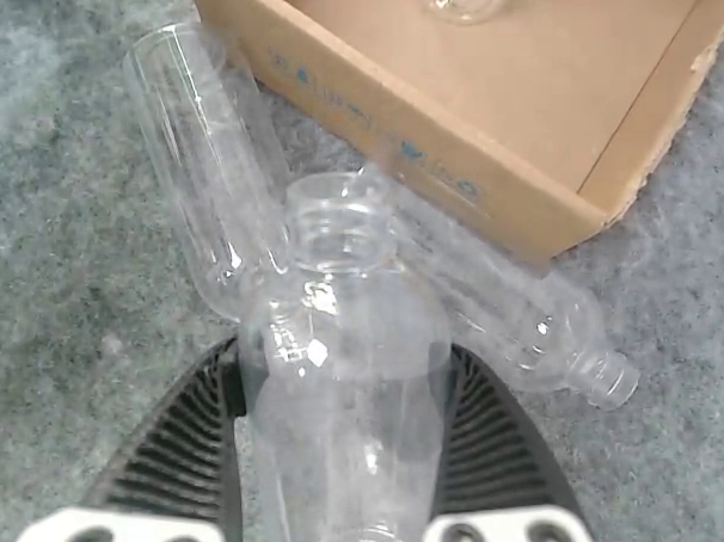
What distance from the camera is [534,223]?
0.560ft

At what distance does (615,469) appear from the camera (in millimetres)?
190

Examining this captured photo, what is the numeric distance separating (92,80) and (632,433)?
0.804ft

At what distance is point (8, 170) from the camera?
0.20 m

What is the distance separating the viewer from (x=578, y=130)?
220 mm

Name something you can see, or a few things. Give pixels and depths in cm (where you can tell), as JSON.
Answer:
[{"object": "clear capless bottle", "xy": [337, 326]}, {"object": "cardboard box", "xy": [374, 136], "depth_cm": 19.0}]

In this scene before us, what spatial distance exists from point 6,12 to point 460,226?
20.5cm

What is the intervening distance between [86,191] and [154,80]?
5.0 centimetres

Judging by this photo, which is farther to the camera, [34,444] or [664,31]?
[664,31]

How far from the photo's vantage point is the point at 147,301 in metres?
0.20

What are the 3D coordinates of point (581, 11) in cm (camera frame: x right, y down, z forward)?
(9.7, -11.5, 23.7)

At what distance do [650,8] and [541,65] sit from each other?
0.203 feet

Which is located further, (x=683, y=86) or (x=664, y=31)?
(x=664, y=31)

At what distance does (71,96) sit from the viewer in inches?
8.41

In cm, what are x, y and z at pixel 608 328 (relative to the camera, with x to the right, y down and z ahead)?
(9.2, 2.2, 20.0)

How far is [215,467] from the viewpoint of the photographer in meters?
0.09

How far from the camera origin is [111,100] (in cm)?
21.4
